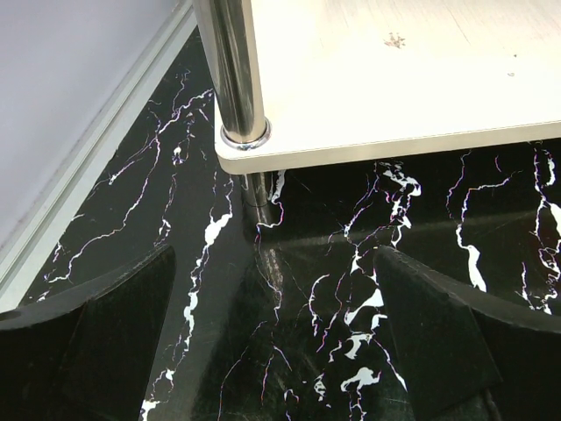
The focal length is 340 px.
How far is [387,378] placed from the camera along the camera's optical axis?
0.19m

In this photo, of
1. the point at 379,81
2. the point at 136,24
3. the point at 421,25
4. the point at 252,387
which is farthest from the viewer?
the point at 136,24

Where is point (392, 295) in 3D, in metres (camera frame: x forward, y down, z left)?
(0.130, 0.031, -0.042)

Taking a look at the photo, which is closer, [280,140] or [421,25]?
[280,140]

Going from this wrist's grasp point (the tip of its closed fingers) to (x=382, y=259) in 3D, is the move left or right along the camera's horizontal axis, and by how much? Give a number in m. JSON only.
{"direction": "right", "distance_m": 0.044}

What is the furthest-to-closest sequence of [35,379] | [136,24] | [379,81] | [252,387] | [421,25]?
[136,24], [421,25], [379,81], [252,387], [35,379]

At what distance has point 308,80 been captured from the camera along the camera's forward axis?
0.747 ft

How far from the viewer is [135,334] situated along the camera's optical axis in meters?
0.11

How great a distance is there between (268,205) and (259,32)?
0.13 m

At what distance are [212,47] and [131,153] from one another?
0.568 feet

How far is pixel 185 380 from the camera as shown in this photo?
19.9 cm

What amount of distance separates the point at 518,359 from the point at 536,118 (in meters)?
0.19

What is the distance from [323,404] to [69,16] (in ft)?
1.28

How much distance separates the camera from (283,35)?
0.26 m

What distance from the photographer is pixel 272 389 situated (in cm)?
19.4

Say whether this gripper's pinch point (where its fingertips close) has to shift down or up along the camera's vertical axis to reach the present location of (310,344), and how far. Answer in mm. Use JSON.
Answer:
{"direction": "down", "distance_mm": 59}

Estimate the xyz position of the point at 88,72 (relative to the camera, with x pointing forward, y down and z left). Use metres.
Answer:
(0.347, -0.145, 0.199)

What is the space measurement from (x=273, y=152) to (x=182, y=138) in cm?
13.1

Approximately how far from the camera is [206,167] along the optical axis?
0.28 m

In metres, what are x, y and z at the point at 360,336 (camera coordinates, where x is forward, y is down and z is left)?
(0.206, 0.074, -0.048)

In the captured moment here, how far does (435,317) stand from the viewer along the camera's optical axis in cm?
9.5

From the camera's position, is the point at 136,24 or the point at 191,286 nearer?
the point at 191,286

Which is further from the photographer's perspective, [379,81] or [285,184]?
[285,184]

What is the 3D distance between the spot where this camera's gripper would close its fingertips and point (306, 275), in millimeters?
83

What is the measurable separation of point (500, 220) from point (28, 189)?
37.0 centimetres

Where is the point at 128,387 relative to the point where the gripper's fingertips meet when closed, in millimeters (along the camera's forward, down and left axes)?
(-46, 33, 45)

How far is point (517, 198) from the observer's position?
247 mm
